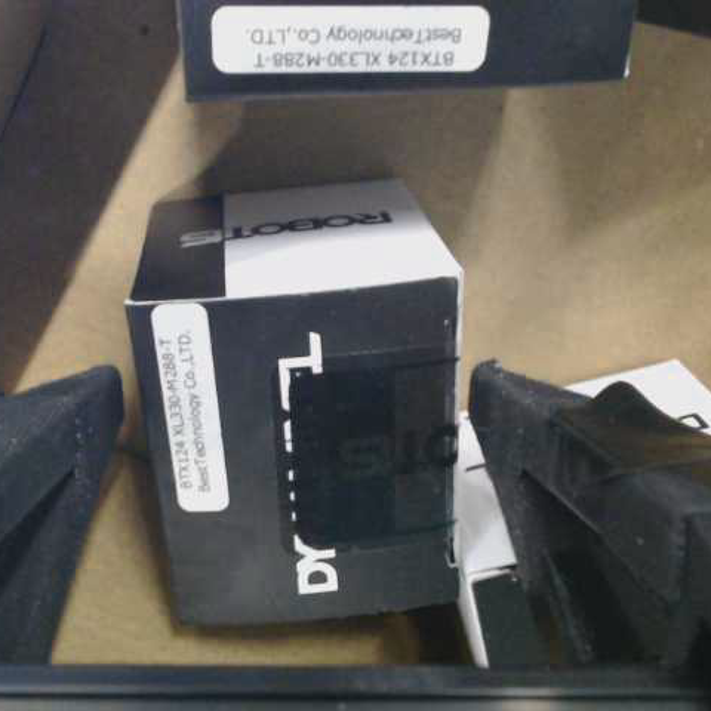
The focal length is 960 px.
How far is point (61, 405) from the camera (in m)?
0.130
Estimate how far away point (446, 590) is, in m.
0.157
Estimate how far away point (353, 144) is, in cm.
17.8
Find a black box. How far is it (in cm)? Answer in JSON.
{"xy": [261, 48], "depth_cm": 11.9}
